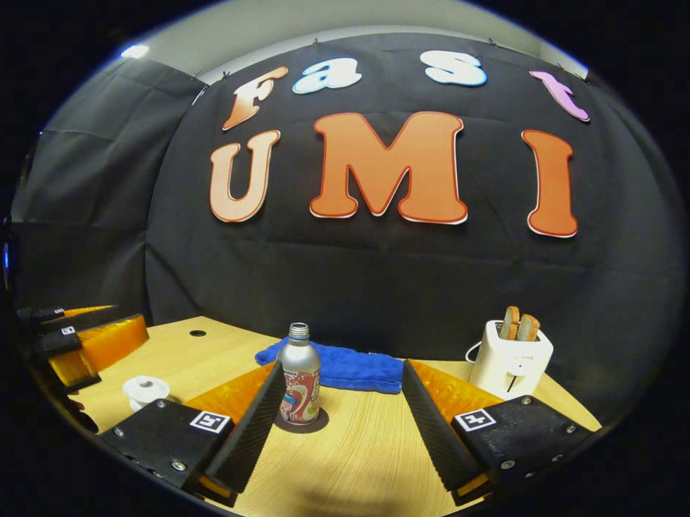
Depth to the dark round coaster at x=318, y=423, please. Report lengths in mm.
269
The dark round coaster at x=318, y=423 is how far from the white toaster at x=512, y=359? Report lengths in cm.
31
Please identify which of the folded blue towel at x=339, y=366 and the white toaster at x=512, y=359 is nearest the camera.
white toaster
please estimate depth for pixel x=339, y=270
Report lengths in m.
0.53
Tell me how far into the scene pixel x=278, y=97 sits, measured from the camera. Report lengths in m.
0.58
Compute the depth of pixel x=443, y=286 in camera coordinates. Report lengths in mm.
460
